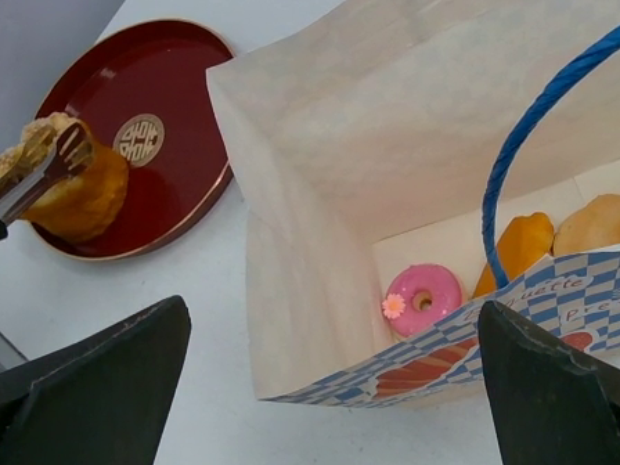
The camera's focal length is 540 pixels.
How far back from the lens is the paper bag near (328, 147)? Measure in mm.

331 mm.

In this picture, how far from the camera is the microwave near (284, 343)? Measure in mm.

Not in the image.

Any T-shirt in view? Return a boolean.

False

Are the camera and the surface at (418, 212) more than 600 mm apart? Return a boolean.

False

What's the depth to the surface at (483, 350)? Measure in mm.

142 mm.

